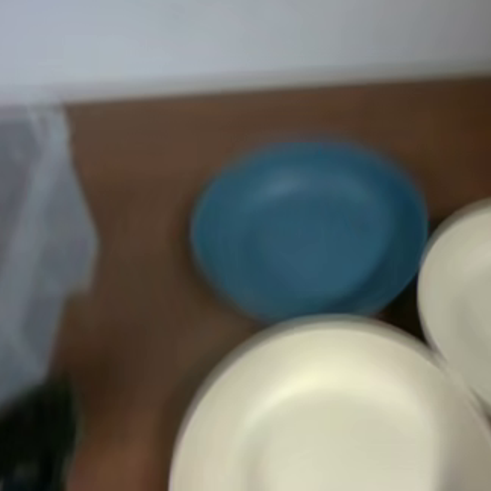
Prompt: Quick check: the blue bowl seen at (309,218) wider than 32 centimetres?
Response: No.

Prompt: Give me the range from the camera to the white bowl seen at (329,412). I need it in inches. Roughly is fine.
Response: 14 inches.

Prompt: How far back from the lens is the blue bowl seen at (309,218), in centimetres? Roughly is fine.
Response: 48 centimetres.

